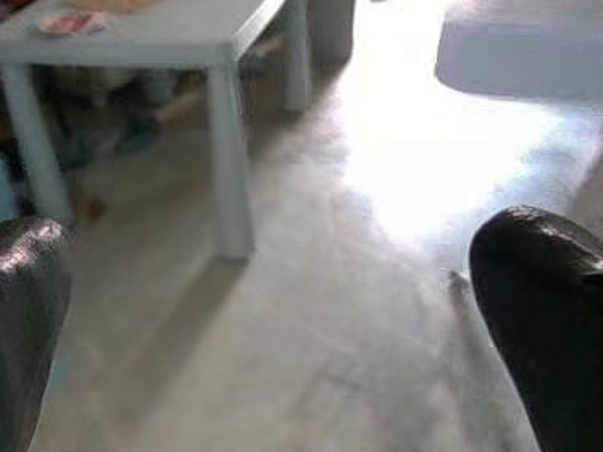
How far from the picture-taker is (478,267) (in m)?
0.105

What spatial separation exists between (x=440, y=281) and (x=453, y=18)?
965 mm

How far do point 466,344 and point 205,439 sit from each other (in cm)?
46.3

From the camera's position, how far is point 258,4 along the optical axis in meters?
1.253

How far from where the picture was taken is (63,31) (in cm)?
114.9

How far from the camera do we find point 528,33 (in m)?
0.318

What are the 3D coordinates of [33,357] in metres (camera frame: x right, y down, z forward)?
(-0.035, 0.017, 0.081)

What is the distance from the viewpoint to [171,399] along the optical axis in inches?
40.94

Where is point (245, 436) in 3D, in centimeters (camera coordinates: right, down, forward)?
(-8.5, 31.9, 99.0)

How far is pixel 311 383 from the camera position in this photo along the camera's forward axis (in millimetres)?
1066

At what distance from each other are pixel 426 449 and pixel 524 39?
0.781 metres

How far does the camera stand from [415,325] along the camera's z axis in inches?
45.84

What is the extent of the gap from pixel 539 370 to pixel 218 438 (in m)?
0.961

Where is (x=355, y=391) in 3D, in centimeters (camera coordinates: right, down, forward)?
(8.4, 26.3, 105.6)

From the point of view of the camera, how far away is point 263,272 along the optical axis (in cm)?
127.5

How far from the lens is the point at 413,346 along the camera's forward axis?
1128mm

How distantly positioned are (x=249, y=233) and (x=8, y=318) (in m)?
1.215

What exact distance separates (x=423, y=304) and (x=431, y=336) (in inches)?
3.11
